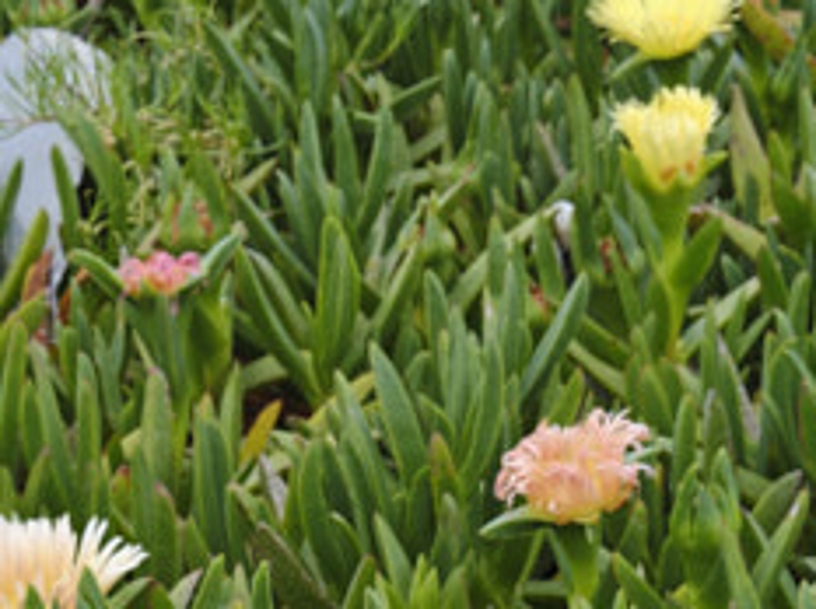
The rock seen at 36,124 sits 145.9 cm from the camera.
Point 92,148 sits 135.6 cm from the camera.
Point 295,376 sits 126.2 cm from the camera.
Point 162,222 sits 130.4 cm from the camera.
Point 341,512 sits 112.5 cm from the camera.
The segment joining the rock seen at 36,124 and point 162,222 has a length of 19.0 cm.
